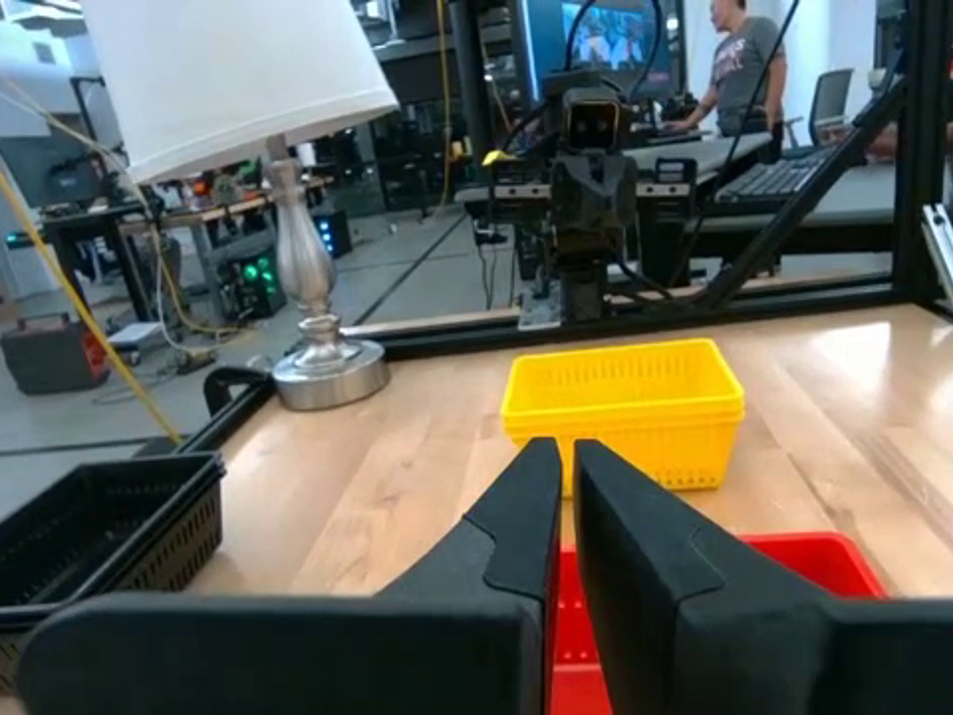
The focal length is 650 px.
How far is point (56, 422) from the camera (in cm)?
337.1
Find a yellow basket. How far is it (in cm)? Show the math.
Pixel: (644, 410)
Opposite edges: (503, 424), (743, 412)
Size in the image = sqrt((743 - 503)^2 + (424 - 412)^2) = 240 px
Actual size ≈ 15.1 cm
Distance from the camera = focal length * actual size / size in the image = 650 * 15.1 / 240 = 40.9 cm
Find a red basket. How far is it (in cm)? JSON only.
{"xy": [820, 555], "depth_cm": 25.4}
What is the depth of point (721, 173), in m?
1.09
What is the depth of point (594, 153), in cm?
56.8
